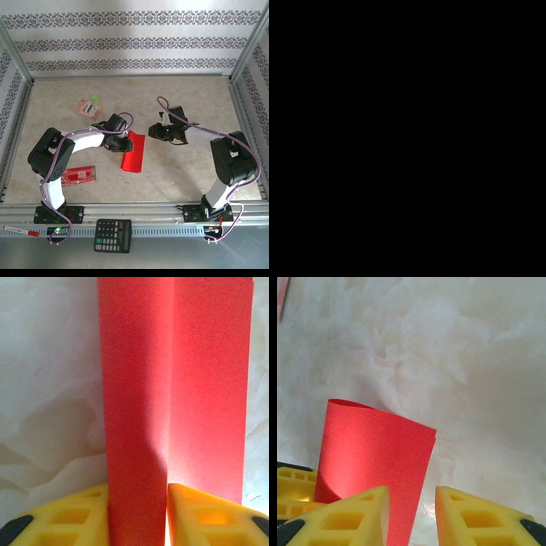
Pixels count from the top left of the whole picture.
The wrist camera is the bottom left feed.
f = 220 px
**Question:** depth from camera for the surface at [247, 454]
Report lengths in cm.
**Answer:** 13 cm

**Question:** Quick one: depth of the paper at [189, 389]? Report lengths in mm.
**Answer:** 95 mm

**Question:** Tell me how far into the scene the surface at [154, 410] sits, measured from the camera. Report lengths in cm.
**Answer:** 6 cm

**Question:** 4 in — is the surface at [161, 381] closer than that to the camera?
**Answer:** yes

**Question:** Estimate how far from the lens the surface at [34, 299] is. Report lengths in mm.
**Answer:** 68 mm

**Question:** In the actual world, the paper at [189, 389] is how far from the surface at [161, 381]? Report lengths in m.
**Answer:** 0.04 m

